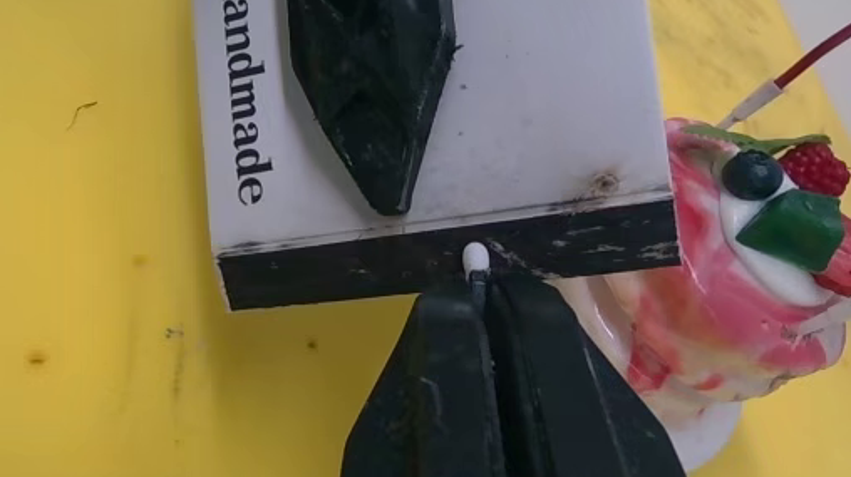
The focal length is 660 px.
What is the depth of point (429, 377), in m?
0.07
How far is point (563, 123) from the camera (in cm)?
10.4
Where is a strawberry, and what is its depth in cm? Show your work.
Location: (811, 164)
Edge pixels: (796, 146), (838, 196)
Size in pixels = √((838 - 796)² + (196 - 146)²) = 65 px
Real size ≈ 1.8 cm
Depth = focal length · real size / size in pixels = 660 · 1.8 / 65 = 18.3 cm
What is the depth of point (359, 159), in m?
0.11
